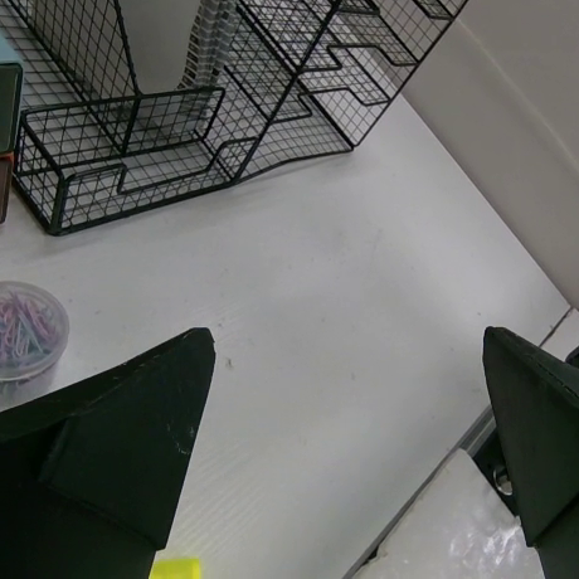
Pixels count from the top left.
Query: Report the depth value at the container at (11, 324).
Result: about 28.1 centimetres
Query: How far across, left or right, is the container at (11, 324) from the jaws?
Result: left 19.6 centimetres
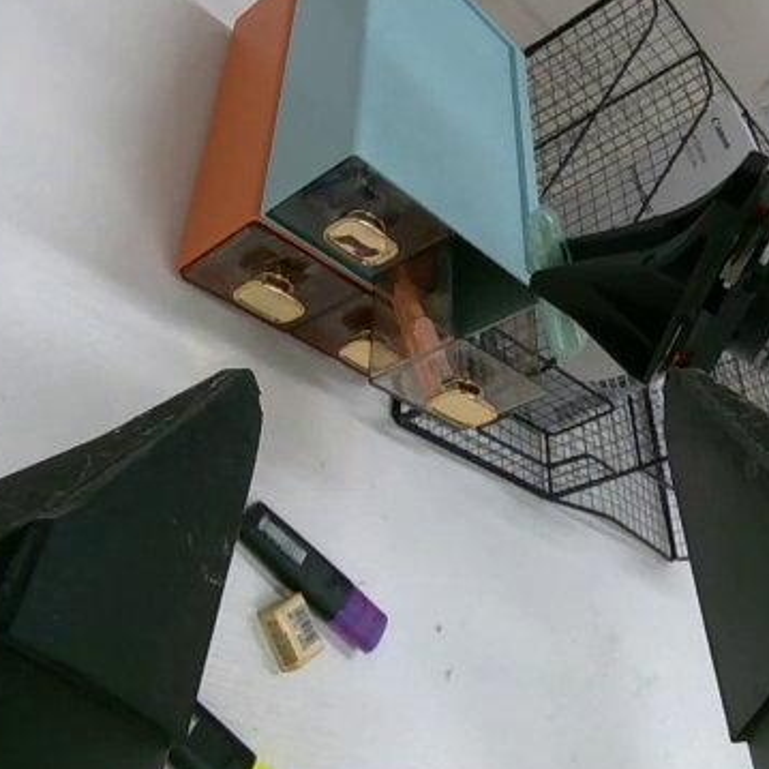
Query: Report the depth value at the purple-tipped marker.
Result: about 44.4 centimetres
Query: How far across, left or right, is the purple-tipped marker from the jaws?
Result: left 9.2 centimetres
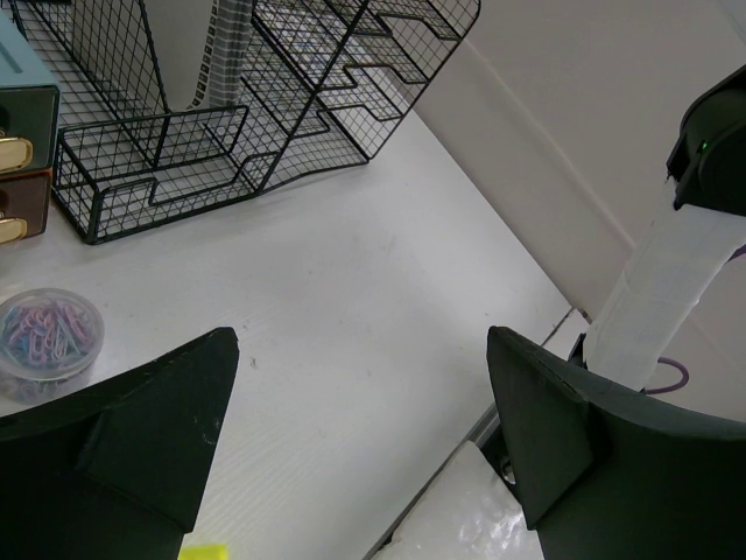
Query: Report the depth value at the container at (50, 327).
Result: about 28.0 centimetres
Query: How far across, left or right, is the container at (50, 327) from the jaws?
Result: left 19.6 centimetres
